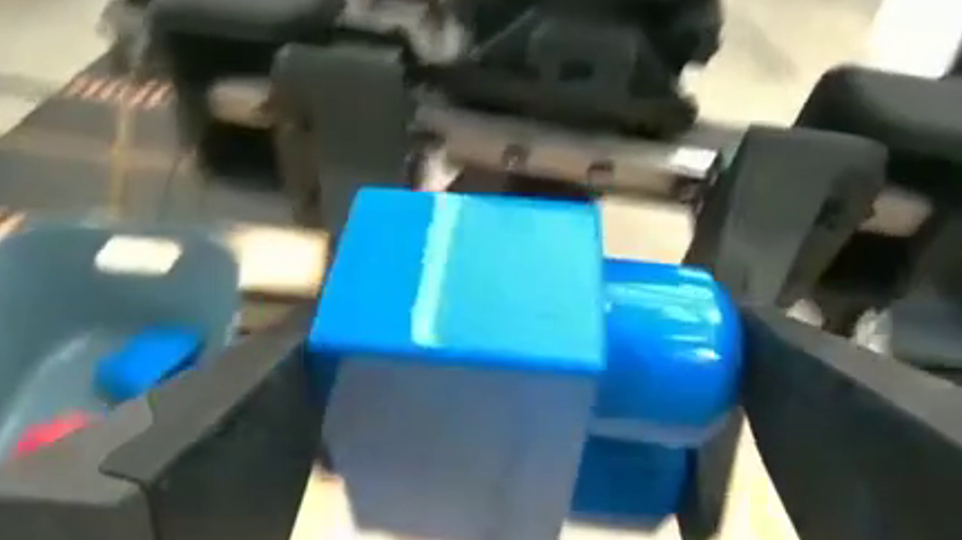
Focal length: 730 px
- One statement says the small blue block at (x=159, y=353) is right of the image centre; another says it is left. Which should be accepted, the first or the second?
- the second
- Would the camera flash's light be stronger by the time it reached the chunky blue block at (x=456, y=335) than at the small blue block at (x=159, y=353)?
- yes
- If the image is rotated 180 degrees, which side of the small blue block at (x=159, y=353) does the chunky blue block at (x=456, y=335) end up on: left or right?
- left
